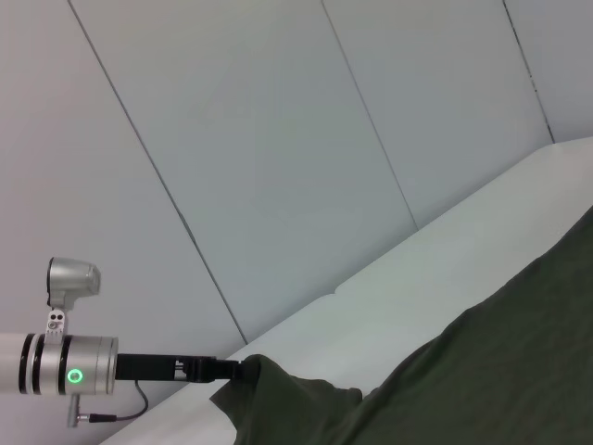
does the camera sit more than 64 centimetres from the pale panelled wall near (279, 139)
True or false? True.
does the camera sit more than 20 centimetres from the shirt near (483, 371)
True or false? True.
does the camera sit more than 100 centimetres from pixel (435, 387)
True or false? False.
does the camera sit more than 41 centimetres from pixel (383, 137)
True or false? True.
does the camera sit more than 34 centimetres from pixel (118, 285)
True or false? True.
